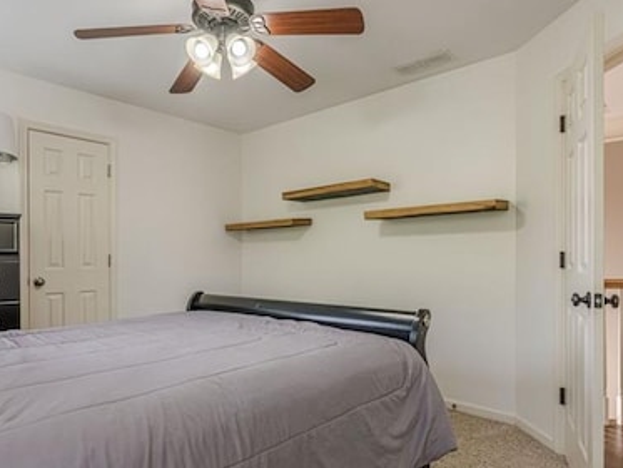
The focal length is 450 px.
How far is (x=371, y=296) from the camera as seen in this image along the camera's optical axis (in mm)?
3898

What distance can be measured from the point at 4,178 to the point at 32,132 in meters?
0.41

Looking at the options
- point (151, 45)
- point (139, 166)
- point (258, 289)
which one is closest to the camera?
point (151, 45)

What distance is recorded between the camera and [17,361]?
1357mm

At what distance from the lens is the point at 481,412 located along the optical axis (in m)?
3.33

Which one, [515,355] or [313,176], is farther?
[313,176]

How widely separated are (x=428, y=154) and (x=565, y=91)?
1.03m

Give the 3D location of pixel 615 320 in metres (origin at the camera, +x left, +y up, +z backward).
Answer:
(-2.32, -0.68, -3.76)

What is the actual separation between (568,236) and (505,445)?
1.29 metres

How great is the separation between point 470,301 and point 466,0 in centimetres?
195

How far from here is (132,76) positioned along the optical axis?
3.35 meters

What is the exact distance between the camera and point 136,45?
2894 millimetres

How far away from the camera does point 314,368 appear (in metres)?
1.47

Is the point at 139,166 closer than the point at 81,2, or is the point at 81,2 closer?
the point at 81,2

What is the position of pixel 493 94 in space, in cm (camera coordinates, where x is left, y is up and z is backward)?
(-124, 96, -340)

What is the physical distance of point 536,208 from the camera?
9.96ft

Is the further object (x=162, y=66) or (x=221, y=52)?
(x=162, y=66)

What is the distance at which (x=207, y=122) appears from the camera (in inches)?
179

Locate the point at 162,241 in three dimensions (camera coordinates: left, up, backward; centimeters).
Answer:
(142, -8, -415)

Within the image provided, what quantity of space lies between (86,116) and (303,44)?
1910mm

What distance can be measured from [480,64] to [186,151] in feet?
8.63

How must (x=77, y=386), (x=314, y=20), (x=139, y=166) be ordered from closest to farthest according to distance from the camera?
1. (x=77, y=386)
2. (x=314, y=20)
3. (x=139, y=166)

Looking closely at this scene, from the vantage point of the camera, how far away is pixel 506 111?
3338mm
